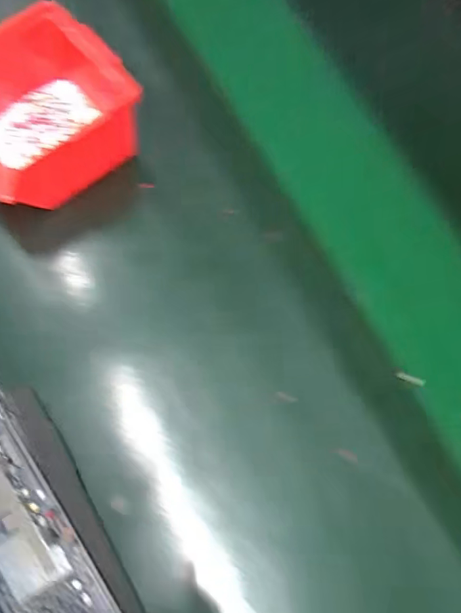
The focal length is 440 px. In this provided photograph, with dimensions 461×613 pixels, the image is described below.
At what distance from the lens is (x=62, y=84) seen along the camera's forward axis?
0.423 meters

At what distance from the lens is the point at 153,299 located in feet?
1.663

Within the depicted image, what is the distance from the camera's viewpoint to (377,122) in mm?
746

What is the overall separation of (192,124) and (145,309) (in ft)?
0.643

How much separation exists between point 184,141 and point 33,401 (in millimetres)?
283

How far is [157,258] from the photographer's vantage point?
475 mm

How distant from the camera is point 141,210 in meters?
0.433

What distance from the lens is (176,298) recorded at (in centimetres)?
49.8

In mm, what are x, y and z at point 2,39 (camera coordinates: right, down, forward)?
(-192, -210, 369)

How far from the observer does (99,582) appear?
25.0cm

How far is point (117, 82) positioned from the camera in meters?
0.368

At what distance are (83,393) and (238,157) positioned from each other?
33.8cm

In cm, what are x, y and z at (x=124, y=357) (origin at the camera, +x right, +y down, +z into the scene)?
(-14.4, 7.3, 54.5)

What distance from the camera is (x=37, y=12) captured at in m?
0.369

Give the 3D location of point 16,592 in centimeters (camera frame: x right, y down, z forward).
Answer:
(-13.7, 18.3, 23.5)
